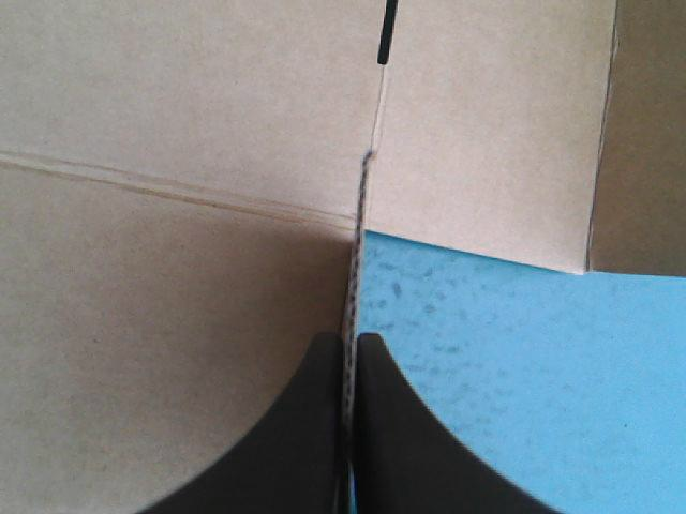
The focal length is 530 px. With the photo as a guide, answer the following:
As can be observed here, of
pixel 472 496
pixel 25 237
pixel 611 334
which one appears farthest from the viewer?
pixel 611 334

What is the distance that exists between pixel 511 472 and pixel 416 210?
4.48 inches

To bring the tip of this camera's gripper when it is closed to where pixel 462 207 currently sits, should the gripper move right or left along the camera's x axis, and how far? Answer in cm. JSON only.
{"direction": "right", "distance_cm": 4.7}

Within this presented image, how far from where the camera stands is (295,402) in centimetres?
8.8

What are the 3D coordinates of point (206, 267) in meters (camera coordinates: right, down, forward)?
(-0.047, 0.012, 0.183)

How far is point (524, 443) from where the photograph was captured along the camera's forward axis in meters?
0.221

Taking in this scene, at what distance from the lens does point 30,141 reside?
16.7cm

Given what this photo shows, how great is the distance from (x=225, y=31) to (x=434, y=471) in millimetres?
163

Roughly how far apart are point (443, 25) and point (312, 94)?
2.47 inches

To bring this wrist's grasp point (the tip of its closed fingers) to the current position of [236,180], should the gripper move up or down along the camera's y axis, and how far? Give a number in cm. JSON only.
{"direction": "up", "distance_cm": 5.0}

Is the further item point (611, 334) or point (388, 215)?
point (611, 334)

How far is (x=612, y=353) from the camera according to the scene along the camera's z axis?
0.765 feet

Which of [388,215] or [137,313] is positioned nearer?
[137,313]

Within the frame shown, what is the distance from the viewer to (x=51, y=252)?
0.169 m

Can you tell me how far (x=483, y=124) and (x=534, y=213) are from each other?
0.043 meters

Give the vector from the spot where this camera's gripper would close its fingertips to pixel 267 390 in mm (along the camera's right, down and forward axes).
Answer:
(-28, 24, 67)

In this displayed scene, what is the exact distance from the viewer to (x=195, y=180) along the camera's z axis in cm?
18.2

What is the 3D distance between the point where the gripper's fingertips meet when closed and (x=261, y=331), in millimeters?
73

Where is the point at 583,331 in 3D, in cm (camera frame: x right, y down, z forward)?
(10.4, 4.2, 22.8)

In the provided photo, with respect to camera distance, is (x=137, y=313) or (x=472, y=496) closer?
(x=472, y=496)

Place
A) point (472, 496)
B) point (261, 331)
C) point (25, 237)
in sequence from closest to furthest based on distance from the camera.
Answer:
point (472, 496)
point (25, 237)
point (261, 331)

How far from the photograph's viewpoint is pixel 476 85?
0.217 m

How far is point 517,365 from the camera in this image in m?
0.218

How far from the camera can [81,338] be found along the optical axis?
0.561 ft

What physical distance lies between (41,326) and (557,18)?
0.760 feet

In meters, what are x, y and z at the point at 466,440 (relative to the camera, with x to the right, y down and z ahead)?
(0.049, 0.082, 0.210)

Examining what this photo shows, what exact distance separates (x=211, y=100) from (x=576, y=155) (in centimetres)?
15.4
